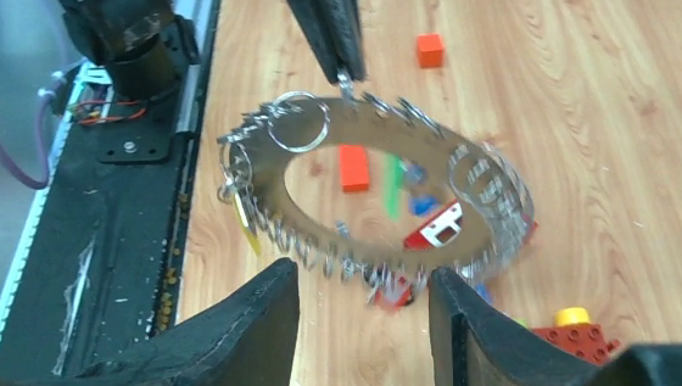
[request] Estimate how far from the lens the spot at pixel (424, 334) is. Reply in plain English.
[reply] The spot at pixel (424, 334) is at a depth of 41 centimetres.
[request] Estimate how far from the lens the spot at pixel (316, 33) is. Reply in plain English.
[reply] The spot at pixel (316, 33) is at a depth of 16 centimetres.
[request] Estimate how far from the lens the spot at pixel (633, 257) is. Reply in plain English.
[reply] The spot at pixel (633, 257) is at a depth of 44 centimetres.
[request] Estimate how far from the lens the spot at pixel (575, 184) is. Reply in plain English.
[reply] The spot at pixel (575, 184) is at a depth of 48 centimetres.
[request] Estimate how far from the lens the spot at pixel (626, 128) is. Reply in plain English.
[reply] The spot at pixel (626, 128) is at a depth of 52 centimetres.
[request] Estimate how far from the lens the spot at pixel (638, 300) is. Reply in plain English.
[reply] The spot at pixel (638, 300) is at a depth of 42 centimetres.
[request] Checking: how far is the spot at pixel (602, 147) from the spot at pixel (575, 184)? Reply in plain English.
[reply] The straight-line distance between the spot at pixel (602, 147) and the spot at pixel (575, 184) is 6 centimetres.
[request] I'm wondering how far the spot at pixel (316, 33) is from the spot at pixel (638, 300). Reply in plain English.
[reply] Straight-line distance, the spot at pixel (638, 300) to the spot at pixel (316, 33): 39 centimetres.
